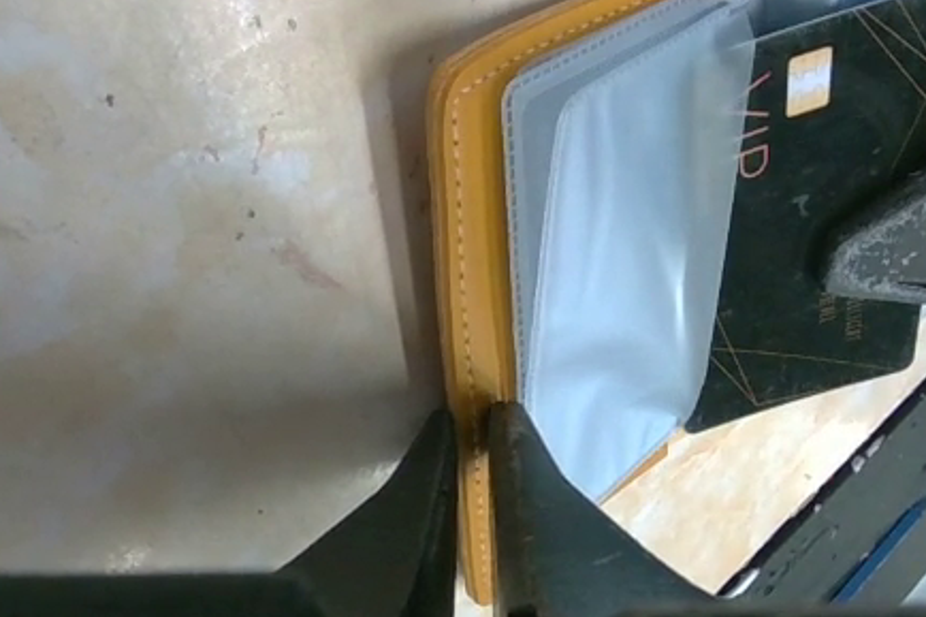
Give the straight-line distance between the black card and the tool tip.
92 mm
